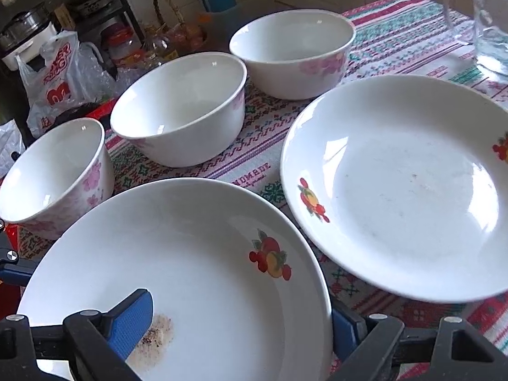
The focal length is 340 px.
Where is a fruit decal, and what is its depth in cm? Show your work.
Location: (267, 255)
Edge pixels: (263, 272), (279, 246)
Size in pixels = √((279 − 263)² + (272 − 246)²) = 31 px
True size ≈ 1.4 cm
Depth = focal length × true size / size in pixels = 340 × 1.4 / 31 = 15.4 cm
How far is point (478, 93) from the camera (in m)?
0.189
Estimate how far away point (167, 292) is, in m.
0.167
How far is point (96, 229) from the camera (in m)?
0.175
